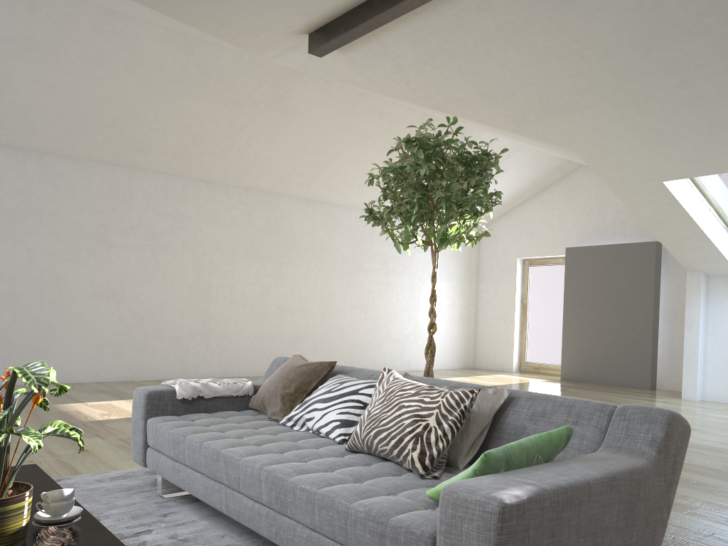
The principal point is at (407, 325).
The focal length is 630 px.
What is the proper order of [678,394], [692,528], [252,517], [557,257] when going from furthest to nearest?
[557,257] > [678,394] > [692,528] > [252,517]

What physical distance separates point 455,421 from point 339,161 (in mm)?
7474

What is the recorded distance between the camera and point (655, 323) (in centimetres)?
955

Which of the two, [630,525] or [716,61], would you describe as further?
[716,61]

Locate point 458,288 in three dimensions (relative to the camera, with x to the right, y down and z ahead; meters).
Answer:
(0.98, -0.72, 12.24)

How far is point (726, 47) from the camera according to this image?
4749 mm

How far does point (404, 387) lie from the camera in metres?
2.44

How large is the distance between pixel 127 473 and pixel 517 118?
4892 mm

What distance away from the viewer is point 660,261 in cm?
959

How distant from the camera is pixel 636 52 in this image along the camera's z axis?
5.07 m

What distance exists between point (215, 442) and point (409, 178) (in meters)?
1.52

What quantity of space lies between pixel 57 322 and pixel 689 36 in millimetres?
7339

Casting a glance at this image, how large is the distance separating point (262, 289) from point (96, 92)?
354 centimetres

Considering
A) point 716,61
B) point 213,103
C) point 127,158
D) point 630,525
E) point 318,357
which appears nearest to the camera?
point 630,525

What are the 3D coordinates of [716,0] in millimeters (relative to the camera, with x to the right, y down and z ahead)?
(2150, -2260, 4387)

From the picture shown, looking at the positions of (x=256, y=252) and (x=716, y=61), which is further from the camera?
(x=256, y=252)

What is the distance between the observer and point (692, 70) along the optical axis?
199 inches

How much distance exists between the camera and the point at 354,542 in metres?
1.84

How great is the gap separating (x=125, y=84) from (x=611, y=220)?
739cm

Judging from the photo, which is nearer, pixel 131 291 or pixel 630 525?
pixel 630 525

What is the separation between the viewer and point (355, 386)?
2.89 meters

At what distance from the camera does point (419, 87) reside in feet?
21.1

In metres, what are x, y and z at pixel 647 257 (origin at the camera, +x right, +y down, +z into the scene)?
(3.64, -1.04, 9.58)
